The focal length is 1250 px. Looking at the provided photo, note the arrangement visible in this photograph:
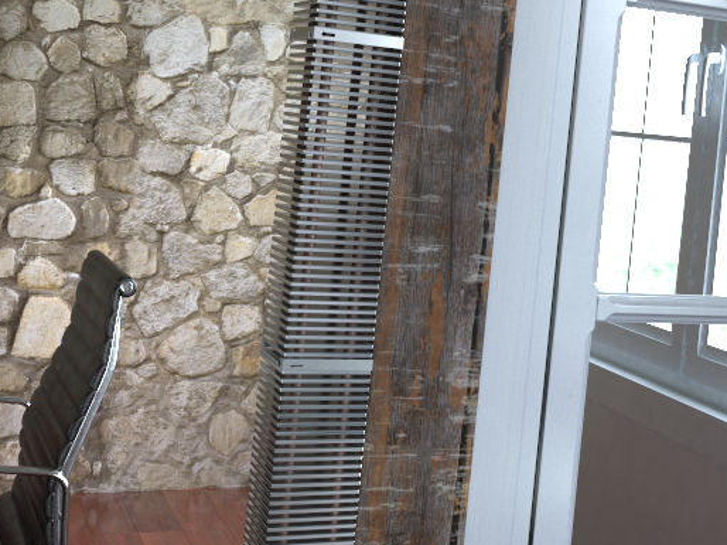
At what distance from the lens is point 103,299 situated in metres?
2.64

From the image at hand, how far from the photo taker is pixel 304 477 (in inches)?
61.5

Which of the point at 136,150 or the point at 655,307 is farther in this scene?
the point at 136,150

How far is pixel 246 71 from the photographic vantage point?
4.47 m

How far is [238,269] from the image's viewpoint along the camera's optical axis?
180 inches

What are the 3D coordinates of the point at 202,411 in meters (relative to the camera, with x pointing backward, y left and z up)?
(-4.62, 0.56, -0.49)

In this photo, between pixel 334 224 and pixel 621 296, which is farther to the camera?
pixel 621 296

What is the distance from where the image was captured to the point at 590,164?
1.65 m

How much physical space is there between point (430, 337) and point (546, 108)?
333 mm

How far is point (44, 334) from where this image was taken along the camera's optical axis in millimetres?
4404

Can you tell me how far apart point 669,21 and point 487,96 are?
30cm

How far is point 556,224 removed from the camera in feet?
5.39

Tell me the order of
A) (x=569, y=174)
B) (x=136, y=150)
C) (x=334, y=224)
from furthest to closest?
(x=136, y=150), (x=569, y=174), (x=334, y=224)

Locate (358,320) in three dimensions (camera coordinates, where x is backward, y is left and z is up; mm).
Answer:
(-1554, 5, -58)

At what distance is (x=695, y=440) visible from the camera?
1.78m

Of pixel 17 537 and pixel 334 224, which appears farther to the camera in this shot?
pixel 17 537

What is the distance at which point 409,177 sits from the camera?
156cm

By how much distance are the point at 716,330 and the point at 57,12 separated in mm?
3062

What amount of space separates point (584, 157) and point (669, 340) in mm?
300

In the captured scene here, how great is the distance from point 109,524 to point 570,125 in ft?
9.78

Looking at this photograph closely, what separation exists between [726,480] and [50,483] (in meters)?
1.34

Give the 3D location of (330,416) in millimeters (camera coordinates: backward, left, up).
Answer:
(-1561, 38, -174)

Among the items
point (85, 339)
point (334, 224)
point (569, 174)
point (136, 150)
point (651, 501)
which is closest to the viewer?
point (334, 224)
